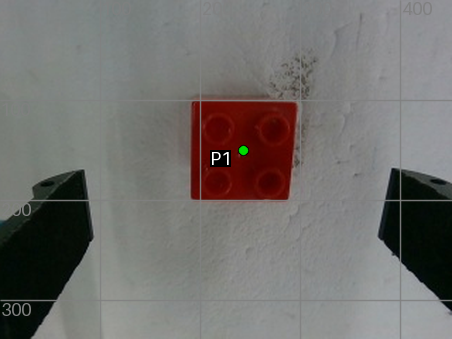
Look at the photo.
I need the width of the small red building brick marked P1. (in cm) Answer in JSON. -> {"result_cm": 3.1}
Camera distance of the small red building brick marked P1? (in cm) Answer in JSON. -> {"result_cm": 9.3}
